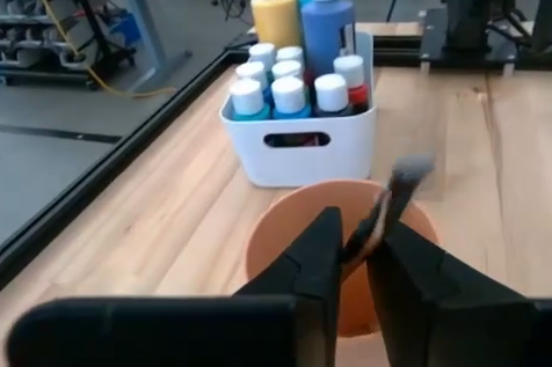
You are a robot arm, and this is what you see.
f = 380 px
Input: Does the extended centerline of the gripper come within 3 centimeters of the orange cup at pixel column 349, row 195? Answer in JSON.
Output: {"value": true}
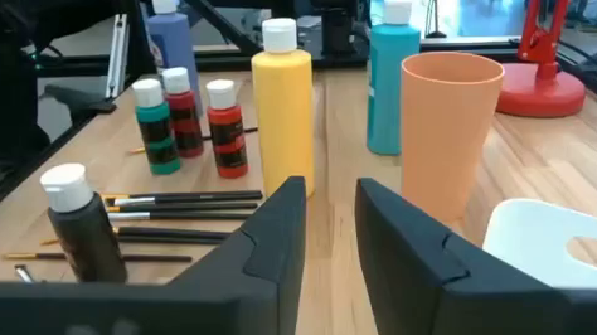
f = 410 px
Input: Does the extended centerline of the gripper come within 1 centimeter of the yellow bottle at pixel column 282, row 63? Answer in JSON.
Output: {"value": false}
